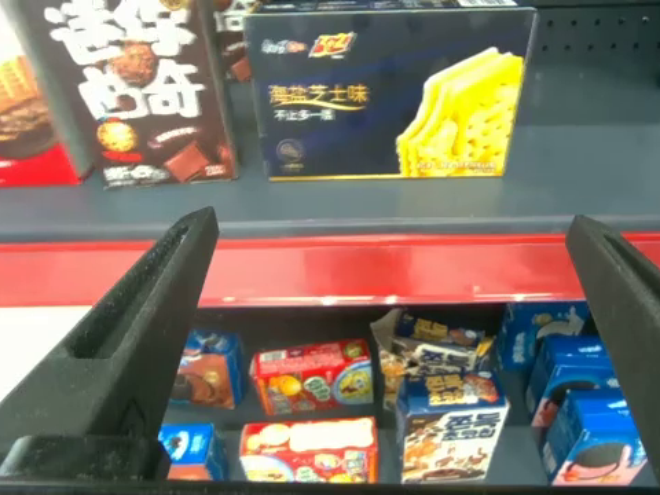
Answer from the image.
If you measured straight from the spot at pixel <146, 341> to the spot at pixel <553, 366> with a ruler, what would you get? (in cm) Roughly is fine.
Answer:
53 cm
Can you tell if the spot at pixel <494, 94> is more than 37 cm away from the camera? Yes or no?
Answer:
No
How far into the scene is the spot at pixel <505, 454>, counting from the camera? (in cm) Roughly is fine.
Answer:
54 cm
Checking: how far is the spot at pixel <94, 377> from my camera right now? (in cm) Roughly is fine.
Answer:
8 cm
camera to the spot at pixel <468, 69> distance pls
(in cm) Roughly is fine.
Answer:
26 cm
